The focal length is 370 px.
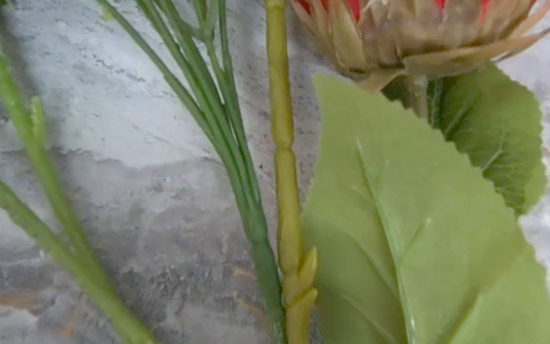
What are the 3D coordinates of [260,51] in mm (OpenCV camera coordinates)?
(-4, -44, 149)

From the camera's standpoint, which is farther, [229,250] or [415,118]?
[229,250]

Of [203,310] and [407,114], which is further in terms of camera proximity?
[203,310]

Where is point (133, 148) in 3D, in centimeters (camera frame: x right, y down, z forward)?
(-4.7, -0.7, 13.9)

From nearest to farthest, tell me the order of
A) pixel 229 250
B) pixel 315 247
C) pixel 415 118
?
pixel 415 118 < pixel 315 247 < pixel 229 250

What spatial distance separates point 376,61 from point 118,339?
4.32 inches

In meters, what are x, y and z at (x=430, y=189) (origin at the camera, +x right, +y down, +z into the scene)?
(0.039, 0.004, 0.086)

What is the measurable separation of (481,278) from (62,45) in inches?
6.24

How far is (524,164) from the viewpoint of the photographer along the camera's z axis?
0.342 ft

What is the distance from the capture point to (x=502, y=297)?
0.275ft

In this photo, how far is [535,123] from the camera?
109 millimetres

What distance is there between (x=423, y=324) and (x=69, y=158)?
0.124 m

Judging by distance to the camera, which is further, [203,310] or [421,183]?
[203,310]

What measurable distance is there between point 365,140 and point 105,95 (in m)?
0.101

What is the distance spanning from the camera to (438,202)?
0.086m

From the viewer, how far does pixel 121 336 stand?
11.8cm

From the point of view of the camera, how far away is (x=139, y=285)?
0.126 m

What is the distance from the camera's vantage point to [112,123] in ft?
0.464

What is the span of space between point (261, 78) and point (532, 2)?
0.303ft

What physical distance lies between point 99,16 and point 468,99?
139mm

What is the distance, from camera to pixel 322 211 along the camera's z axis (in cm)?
10.0

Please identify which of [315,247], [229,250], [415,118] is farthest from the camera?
[229,250]

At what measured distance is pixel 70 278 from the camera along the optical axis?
0.127 meters
